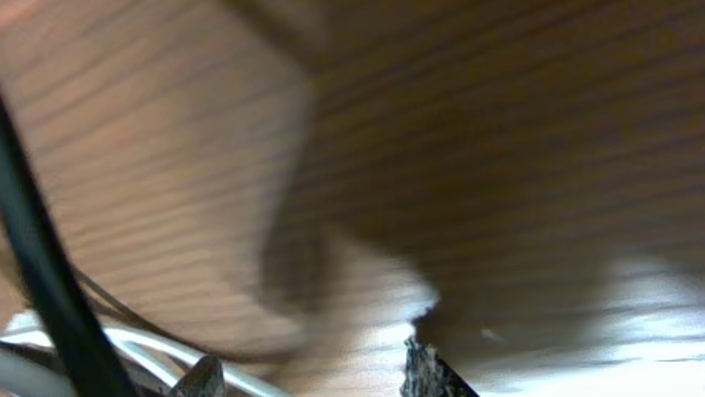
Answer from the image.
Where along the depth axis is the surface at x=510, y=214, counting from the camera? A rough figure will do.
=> around 8 centimetres
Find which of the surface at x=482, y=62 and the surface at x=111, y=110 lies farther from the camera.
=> the surface at x=111, y=110
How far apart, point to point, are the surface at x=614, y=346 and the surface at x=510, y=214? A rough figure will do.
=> around 3 centimetres
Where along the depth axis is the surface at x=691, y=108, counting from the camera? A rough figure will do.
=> around 7 centimetres
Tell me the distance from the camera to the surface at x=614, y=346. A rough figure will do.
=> around 8 centimetres
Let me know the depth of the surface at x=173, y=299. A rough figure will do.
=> around 12 centimetres
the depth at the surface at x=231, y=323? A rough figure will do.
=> around 11 centimetres
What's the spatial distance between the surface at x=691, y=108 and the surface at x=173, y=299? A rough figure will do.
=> around 11 centimetres
